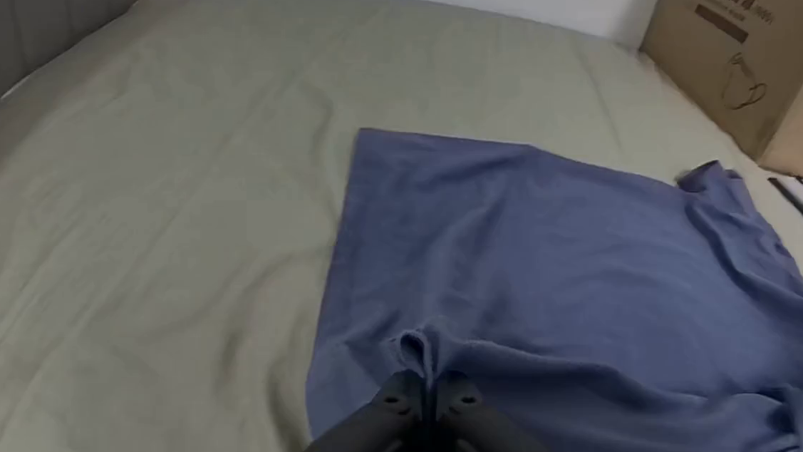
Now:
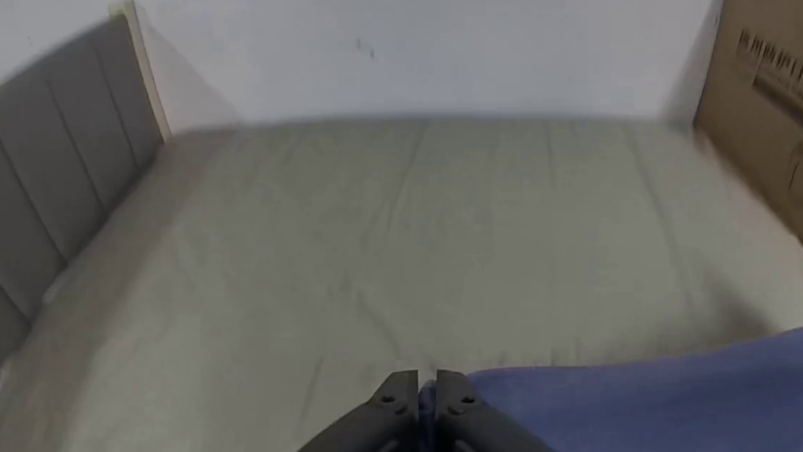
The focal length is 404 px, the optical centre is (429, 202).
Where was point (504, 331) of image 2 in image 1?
[439, 119]
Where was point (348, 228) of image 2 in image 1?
[304, 46]
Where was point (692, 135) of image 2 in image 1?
[638, 57]
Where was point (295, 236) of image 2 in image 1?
[254, 48]
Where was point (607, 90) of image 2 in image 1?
[559, 2]
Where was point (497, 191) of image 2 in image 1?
[446, 43]
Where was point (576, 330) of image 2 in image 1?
[509, 130]
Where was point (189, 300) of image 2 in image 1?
[144, 84]
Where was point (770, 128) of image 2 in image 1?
[708, 47]
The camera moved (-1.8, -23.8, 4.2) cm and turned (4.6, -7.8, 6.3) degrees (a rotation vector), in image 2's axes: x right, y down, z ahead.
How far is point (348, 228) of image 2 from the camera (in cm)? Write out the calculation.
In image 1: (304, 46)
Lens distortion: too large to triangulate
Estimated depth ≈ 65.0 cm
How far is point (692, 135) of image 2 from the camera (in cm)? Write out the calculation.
In image 1: (638, 57)
Lens distortion: too large to triangulate
Estimated depth ≈ 93.3 cm
